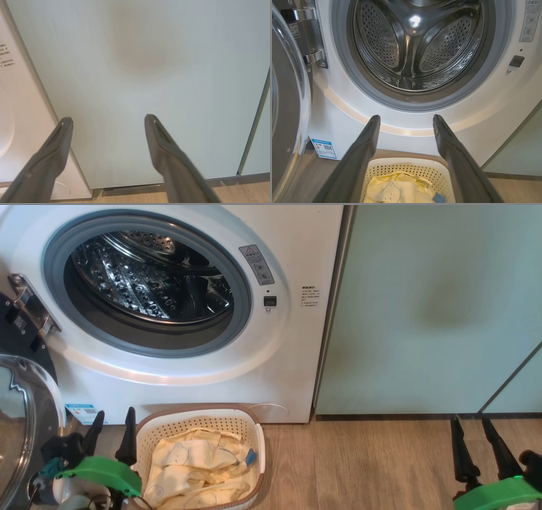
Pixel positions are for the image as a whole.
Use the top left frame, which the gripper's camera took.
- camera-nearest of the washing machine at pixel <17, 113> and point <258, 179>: The washing machine at pixel <17, 113>
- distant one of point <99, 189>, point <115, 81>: Point <99, 189>
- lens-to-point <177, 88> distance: 0.336 m
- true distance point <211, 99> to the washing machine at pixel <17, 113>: 0.390 m
